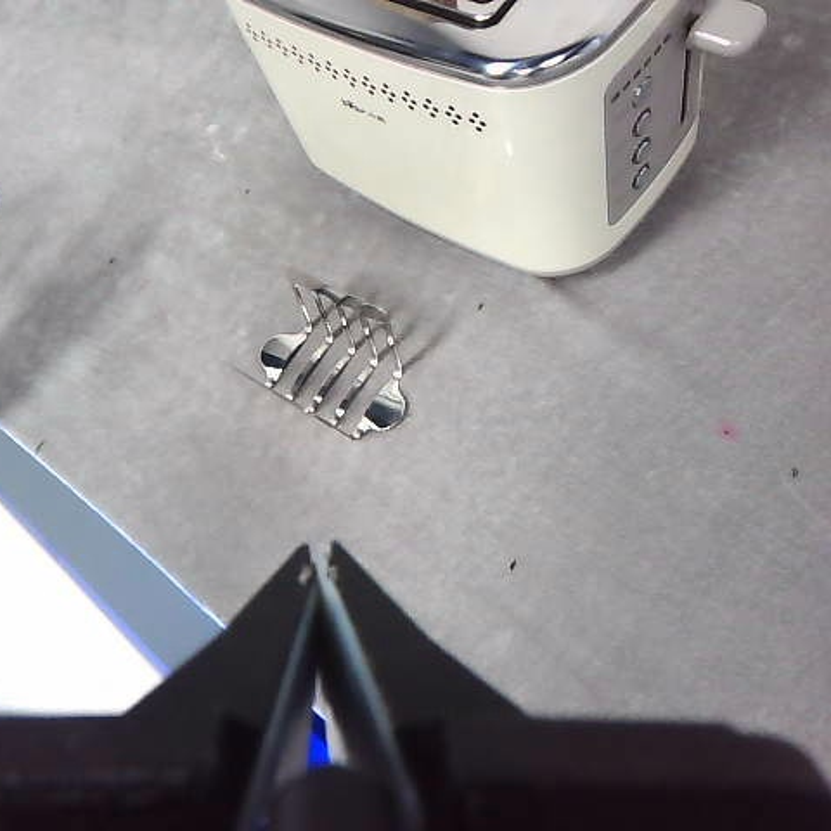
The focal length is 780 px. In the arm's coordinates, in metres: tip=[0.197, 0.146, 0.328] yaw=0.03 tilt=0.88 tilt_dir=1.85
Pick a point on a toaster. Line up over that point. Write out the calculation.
Toaster: pixel (520, 128)
Where the gripper would land: (496, 749)
Offset right in the picture ≈ 0.047 m
Offset up in the picture ≈ 0.246 m
Picture right, in the arm's axes = (cos(yaw), sin(yaw)) = (cos(0.03), sin(0.03)) = (1.000, 0.030)
Picture up, in the arm's axes = (-sin(yaw), cos(yaw)) = (-0.030, 1.000)
Move = offset right × picture right + offset up × picture up = 0.047 × (1.000, 0.030) + 0.246 × (-0.030, 1.000) = (0.040, 0.247) m
Goal = tip + move = (0.197, 0.146) + (0.040, 0.247) = (0.237, 0.393) m
Length of the move = √(0.040² + 0.247²) = 0.250 m
Lined up already (within 0.02 m)? 0.250 ≥ 0.02, so no
